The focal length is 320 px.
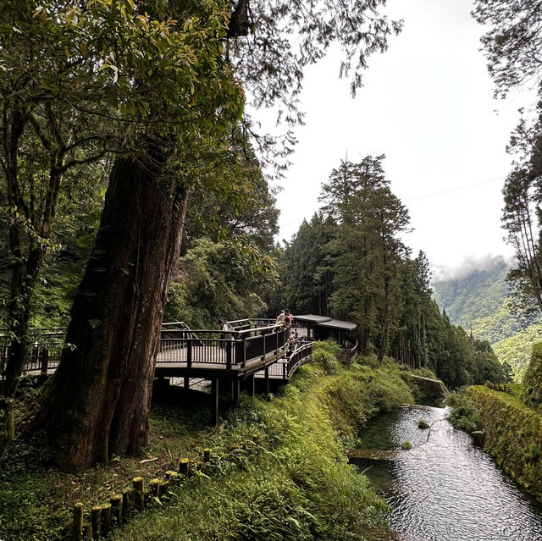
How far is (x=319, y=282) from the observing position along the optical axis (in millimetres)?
38000

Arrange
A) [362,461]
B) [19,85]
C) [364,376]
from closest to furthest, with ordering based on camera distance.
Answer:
[19,85] → [362,461] → [364,376]

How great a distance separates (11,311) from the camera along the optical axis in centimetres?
396

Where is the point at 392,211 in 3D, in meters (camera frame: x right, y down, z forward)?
(9.87, -4.82, 26.22)

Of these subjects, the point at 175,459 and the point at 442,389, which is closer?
the point at 175,459

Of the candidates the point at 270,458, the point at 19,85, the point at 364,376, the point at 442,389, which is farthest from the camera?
the point at 442,389

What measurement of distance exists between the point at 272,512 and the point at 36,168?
6696 millimetres

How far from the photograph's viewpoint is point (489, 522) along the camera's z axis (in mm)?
7984

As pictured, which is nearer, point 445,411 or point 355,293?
point 445,411

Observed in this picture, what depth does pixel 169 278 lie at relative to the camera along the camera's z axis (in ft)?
22.7

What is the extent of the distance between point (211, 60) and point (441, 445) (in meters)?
16.1

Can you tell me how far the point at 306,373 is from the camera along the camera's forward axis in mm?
16641

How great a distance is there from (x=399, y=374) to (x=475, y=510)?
1911 centimetres

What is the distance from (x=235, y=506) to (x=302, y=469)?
2646 mm

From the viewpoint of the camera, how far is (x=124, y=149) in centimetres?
409

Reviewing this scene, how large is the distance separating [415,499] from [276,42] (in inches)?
510

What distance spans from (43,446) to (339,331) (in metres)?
24.4

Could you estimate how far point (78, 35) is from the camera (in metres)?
2.04

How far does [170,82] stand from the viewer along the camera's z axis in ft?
8.52

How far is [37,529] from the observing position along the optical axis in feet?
13.3

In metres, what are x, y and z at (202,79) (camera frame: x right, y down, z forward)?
(-0.66, -1.84, 3.10)

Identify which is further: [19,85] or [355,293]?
[355,293]

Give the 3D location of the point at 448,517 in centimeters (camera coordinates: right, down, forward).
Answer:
(450, 627, 818)
